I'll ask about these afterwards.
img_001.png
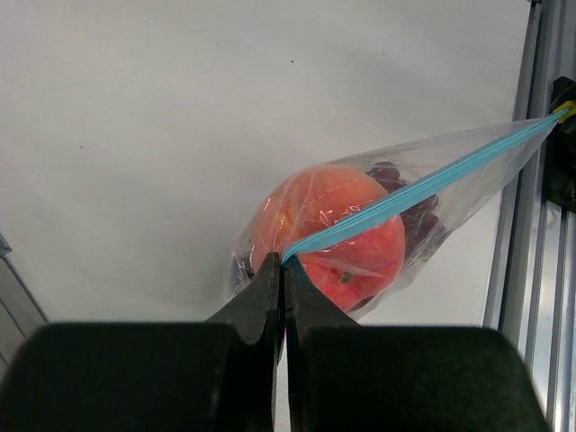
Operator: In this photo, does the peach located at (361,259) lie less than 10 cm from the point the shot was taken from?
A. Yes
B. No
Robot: B.
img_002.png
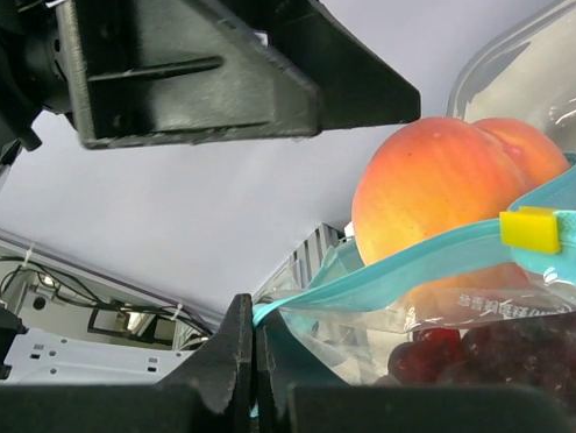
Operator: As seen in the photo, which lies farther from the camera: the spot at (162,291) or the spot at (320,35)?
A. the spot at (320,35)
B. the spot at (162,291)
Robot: B.
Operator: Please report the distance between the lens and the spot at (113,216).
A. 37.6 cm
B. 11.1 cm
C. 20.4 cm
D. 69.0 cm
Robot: D.
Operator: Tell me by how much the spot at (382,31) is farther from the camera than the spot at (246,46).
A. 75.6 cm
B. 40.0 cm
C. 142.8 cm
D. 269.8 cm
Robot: B.
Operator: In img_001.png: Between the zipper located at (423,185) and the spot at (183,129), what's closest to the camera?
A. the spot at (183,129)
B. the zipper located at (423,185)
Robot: B.
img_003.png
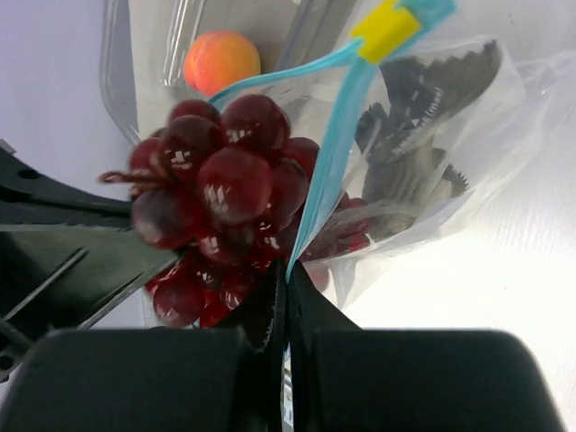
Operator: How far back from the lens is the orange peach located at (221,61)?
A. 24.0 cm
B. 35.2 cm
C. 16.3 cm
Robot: B.
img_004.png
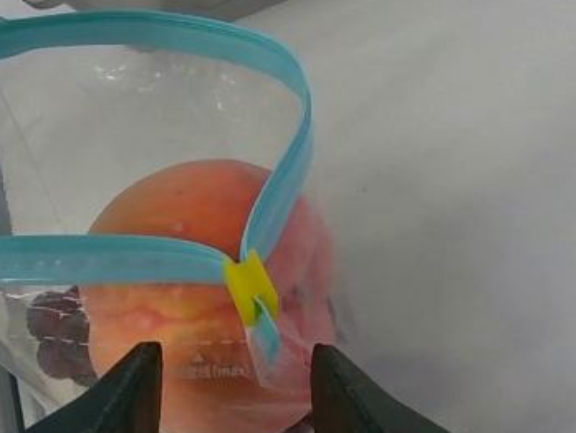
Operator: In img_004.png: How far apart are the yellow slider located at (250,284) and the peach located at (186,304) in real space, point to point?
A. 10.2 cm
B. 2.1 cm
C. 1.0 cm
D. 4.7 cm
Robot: B.
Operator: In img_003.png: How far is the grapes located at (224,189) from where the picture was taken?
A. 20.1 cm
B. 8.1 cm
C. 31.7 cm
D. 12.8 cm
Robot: D.
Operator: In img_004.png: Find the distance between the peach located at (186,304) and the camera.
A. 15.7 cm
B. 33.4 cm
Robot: A.
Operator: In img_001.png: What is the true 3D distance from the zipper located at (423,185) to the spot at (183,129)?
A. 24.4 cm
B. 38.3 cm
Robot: A.
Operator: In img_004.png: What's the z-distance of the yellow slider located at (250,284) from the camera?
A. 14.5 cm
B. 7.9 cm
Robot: A.
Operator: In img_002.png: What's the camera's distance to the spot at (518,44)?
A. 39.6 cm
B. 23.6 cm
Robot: A.
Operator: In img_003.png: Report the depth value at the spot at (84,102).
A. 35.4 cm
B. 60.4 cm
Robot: B.
